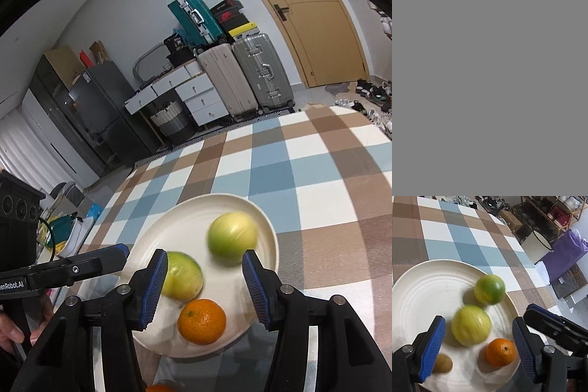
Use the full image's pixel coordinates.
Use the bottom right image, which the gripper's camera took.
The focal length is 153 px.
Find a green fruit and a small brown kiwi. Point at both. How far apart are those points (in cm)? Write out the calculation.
Green fruit: pixel (490, 289), depth ≈ 21.5 cm
Small brown kiwi: pixel (443, 363), depth ≈ 14.0 cm
Difference in the image plane ≈ 9.3 cm
Depth difference = 21.5 − 14.0 = 7.5 cm
Distance = √(difference in the image plane² + depth difference²) = √(9.3² + 7.5²) = 11.9 cm
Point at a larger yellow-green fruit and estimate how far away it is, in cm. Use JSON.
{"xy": [471, 325], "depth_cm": 16.8}
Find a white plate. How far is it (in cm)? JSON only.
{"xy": [414, 298], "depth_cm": 18.8}
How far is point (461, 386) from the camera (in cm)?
15.0
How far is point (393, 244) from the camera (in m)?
0.225
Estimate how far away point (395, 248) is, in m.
0.224
